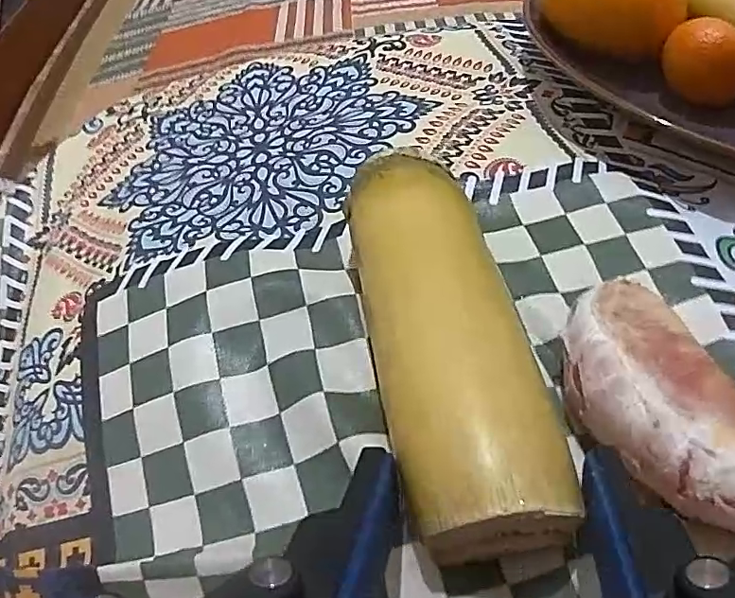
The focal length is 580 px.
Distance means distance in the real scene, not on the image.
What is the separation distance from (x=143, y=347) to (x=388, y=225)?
0.279ft

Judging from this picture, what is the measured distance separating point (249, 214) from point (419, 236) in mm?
85

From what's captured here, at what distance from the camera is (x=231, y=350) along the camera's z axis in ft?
0.544

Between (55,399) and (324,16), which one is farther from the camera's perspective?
(324,16)

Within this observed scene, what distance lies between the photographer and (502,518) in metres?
0.100

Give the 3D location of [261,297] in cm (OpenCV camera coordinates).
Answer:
(-3.2, -0.1, 17.3)

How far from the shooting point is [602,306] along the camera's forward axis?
13.8 centimetres

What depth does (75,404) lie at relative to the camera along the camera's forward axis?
0.167 metres

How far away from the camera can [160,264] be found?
7.44 inches

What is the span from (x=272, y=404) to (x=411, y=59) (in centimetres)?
17.8

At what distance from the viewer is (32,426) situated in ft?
0.544

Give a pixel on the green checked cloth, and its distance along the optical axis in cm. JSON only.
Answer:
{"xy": [230, 388], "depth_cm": 16.0}

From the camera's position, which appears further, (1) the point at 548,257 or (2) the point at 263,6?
(2) the point at 263,6

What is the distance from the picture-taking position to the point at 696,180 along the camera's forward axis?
0.186m

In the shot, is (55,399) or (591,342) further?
(55,399)

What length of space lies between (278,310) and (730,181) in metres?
0.166

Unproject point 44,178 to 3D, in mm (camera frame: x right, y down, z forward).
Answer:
(-161, -58, 250)

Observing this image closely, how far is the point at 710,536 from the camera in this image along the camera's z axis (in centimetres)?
11.0

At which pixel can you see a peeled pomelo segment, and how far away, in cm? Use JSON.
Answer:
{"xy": [720, 435], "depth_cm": 10.6}
